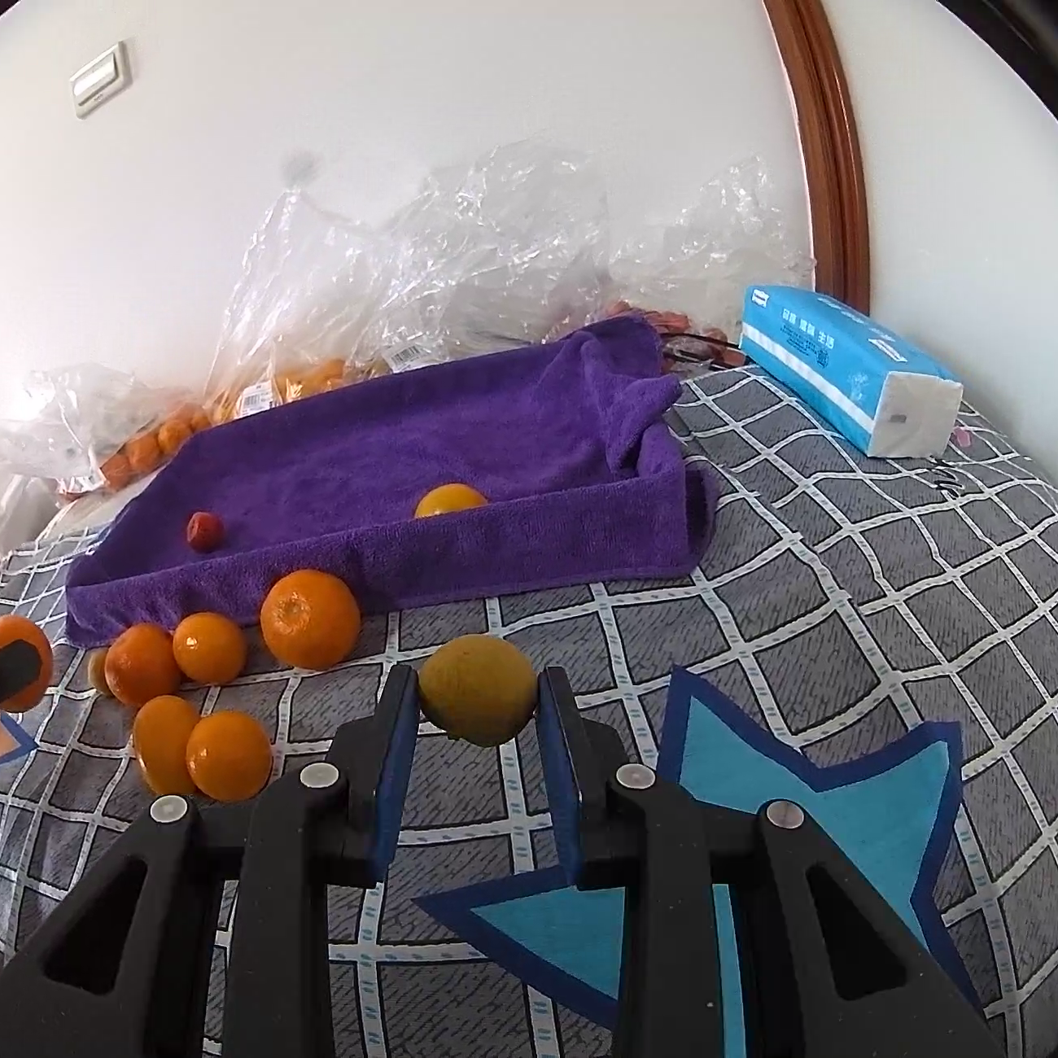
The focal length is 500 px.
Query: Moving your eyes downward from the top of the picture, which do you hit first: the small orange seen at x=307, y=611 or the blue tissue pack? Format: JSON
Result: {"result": "the blue tissue pack"}
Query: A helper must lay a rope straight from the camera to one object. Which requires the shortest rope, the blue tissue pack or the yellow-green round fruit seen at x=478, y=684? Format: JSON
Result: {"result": "the yellow-green round fruit"}
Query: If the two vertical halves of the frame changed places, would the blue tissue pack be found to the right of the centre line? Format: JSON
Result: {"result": "no"}
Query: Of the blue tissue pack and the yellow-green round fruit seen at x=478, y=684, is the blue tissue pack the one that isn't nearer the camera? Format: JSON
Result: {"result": "yes"}
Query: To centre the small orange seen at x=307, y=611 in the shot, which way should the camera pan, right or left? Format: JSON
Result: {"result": "left"}
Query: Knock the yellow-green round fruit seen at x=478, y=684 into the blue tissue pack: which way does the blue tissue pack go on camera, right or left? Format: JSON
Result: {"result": "right"}
